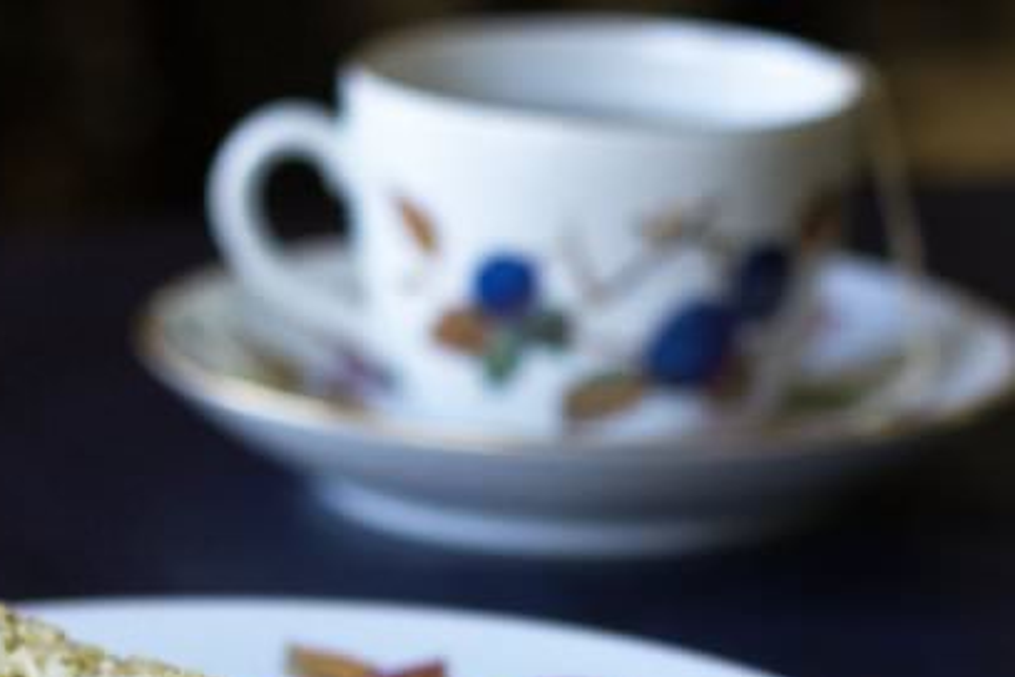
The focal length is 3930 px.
Q1. Tell me the width of the teacup handle in the real world. Measure in cm. Just the number.
A1. 2.3

Q2. Checking: how far is the teacup handle from my camera right now, in cm? Just the number.
A2. 65.4

Q3. How big is the white teacup along its longest side, in cm? Just the number.
A3. 9.7

Q4. What's the 3D distance the white teacup at pixel 568,215 to the teacup handle at pixel 252,215, in cm? Just the number.
A4. 7.4

